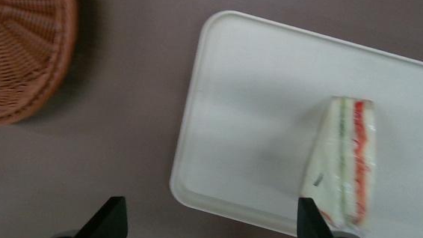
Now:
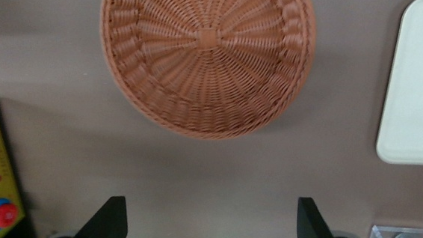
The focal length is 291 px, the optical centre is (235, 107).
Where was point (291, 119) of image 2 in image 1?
[77, 125]
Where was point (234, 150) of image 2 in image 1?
[11, 148]
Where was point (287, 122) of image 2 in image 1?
[73, 127]
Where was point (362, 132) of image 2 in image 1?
[157, 160]
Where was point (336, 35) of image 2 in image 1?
[130, 35]
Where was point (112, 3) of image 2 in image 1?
out of view
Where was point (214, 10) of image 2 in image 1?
out of view
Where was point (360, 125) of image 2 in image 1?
[156, 151]
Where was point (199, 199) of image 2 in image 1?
out of view
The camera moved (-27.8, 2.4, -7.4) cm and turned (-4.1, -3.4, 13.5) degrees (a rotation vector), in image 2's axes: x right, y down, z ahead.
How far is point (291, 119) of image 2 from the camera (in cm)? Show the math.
Same point in image 1: (77, 125)
Lens distortion: small
Without the rotation = (77, 125) rotated by (4.1, 3.4, -13.5) degrees = (105, 137)
Shift in x = 105 - 291 = -186 px
Pixels from centre = 105 - 235 = -130 px
Depth = (focal length * move right - pixels from centre * move ahead) / shift = (291 * (-27.8) - (-130) * (-7.4)) / (-186) = (-8089.8 - 962) / (-186) = -9051.8 / (-186) = 48.7 cm
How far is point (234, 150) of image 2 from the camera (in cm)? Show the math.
Same point in image 1: (11, 148)
Lens distortion: small
Without the rotation = (11, 148) rotated by (4.1, 3.4, -13.5) degrees = (52, 172)
Shift in x = 52 - 234 = -182 px
Pixels from centre = 52 - 235 = -183 px
Depth = (focal length * move right - pixels from centre * move ahead) / shift = (291 * (-27.8) - (-183) * (-7.4)) / (-182) = (-8089.8 - 1354.2) / (-182) = -9444 / (-182) = 51.9 cm
